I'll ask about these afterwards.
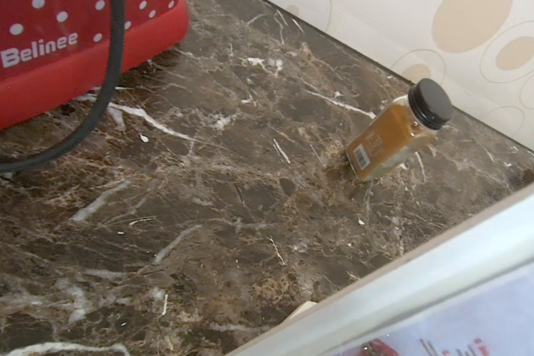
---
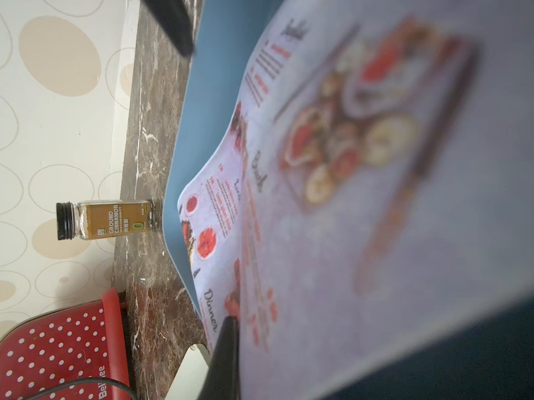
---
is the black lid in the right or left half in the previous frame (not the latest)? Right.
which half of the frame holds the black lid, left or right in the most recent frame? Left.
